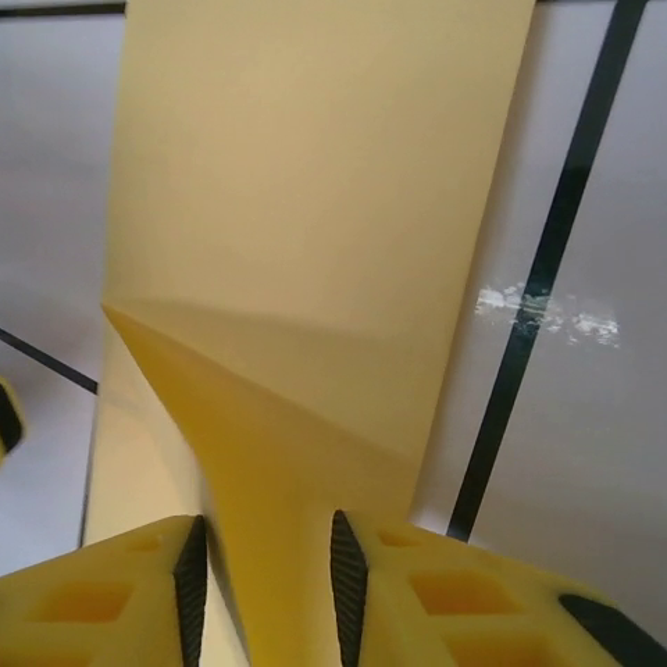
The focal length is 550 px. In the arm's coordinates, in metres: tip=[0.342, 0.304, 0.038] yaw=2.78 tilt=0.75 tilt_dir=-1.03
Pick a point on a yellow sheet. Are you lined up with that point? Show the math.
Yellow sheet: pixel (306, 145)
Going straight down, the gripper lands at: (338, 503)
Offset right in the picture ≈ -0.005 m
Offset up in the picture ≈ 0.073 m
Picture right, in the arm's axes = (cos(yaw), sin(yaw)) = (cos(2.78), sin(2.78)) = (-0.935, 0.354)
Picture up, in the arm's axes = (-sin(yaw), cos(yaw)) = (-0.354, -0.935)
Move = offset right × picture right + offset up × picture up = -0.005 × (-0.935, 0.354) + 0.073 × (-0.354, -0.935) = (-0.021, -0.070) m
Goal = tip + move = (0.342, 0.304) + (-0.021, -0.070) = (0.321, 0.234) m
Length of the move = √((-0.021)² + (-0.070)²) = 0.073 m
Lined up (within 0.02 m)? 0.073 ≥ 0.02, so no
